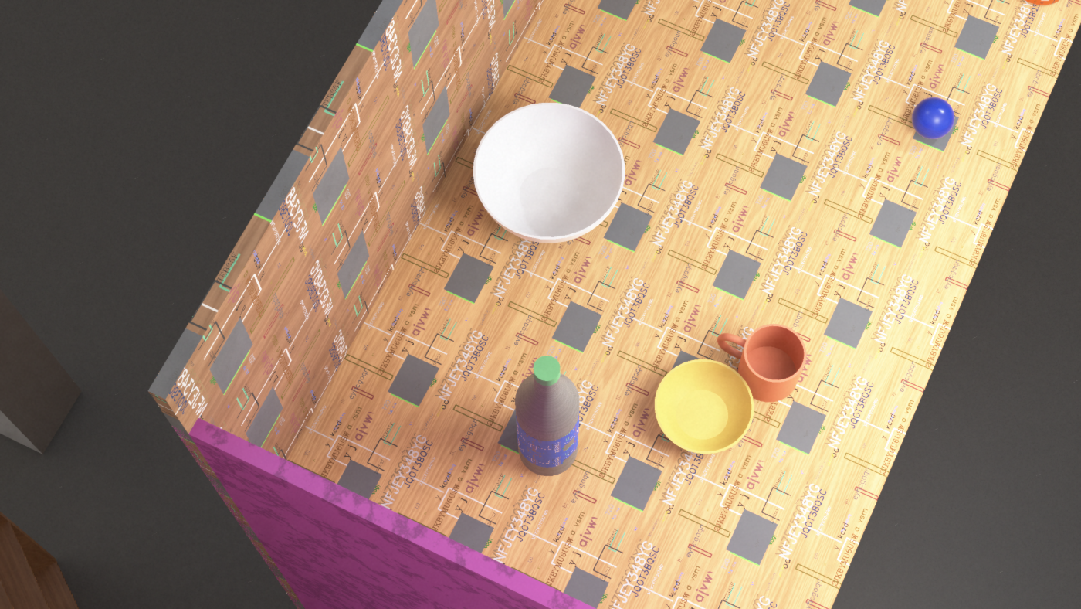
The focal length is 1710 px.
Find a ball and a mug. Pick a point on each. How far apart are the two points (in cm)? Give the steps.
Ball: at (933, 117), depth ≈ 228.8 cm
Mug: at (768, 360), depth ≈ 221.5 cm
Offset across the image ≈ 39.6 cm
Depth offset = 228.8 - 221.5 = 7.3 cm
Distance = sqrt(offset across the image^2 + depth offset^2) = sqrt(39.6^2 + 7.3^2) = 40.3 cm
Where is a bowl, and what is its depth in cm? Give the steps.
Pixel: (549, 172)
Edge pixels: (498, 120), (600, 223)
Size in the image = sqrt((600 - 498)^2 + (223 - 120)^2) = 145 px
Physical size ≈ 19.4 cm
Depth = focal length * physical size / size in the image = 1710 * 19.4 / 145 = 228.8 cm
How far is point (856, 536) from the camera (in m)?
2.132
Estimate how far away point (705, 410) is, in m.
2.190
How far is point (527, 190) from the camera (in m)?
2.308
